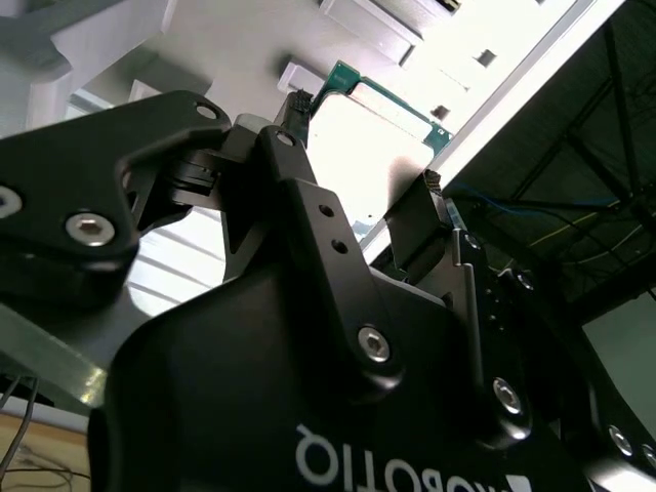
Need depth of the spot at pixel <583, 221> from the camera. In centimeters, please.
134 cm
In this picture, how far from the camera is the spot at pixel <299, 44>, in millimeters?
233 mm
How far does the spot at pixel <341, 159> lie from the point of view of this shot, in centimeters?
15 cm
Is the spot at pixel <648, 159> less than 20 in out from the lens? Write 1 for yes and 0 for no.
0
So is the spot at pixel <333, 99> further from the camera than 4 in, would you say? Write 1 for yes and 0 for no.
1
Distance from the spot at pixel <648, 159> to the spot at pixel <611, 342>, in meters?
0.55 m
